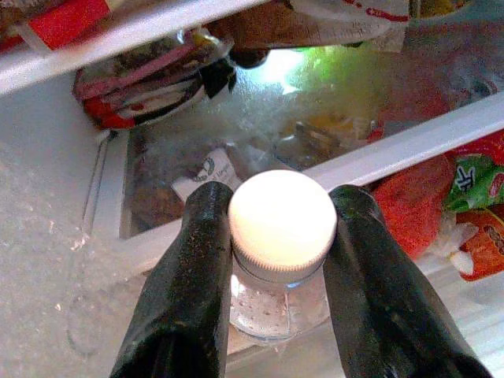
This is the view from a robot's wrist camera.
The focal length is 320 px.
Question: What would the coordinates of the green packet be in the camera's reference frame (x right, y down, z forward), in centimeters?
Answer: (25.0, -0.2, 35.9)

